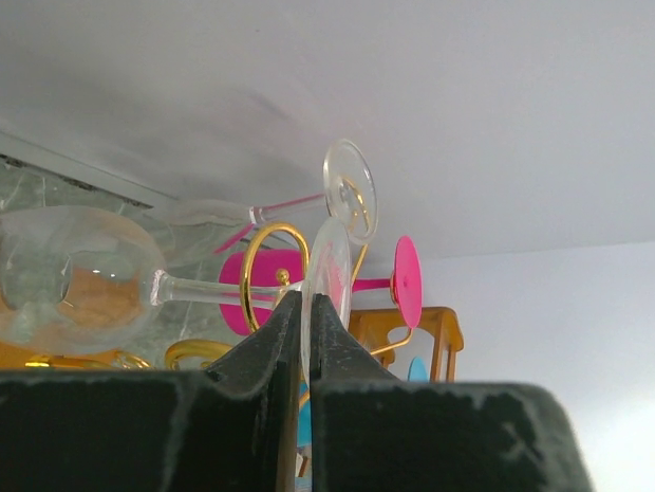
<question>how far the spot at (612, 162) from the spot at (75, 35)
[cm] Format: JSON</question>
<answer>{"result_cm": 51.0}</answer>
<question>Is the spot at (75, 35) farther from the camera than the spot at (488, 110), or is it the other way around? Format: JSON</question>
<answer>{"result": "spot at (488, 110)"}</answer>
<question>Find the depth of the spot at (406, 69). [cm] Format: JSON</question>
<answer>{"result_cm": 30.9}</answer>
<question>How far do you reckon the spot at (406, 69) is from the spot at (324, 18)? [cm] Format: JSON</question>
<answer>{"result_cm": 7.7}</answer>
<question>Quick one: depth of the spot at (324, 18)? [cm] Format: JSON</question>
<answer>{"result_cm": 26.2}</answer>
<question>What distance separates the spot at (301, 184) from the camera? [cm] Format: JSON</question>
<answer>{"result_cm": 53.4}</answer>
